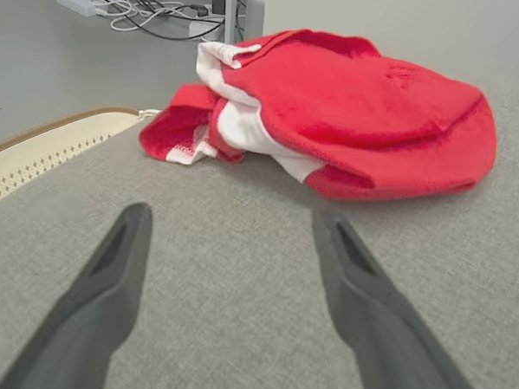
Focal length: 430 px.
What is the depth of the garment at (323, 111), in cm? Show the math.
Real span ≈ 18.2 cm
Opposite edges: (198, 84), (494, 150)
Span in pixels = sqrt((494 - 198)^2 + (150 - 84)^2) = 303 px
Distance from the camera = focal length * real span / span in pixels = 430 * 18.2 / 303 = 25.8 cm
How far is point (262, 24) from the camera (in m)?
0.953
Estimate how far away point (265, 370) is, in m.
0.171
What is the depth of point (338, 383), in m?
0.166
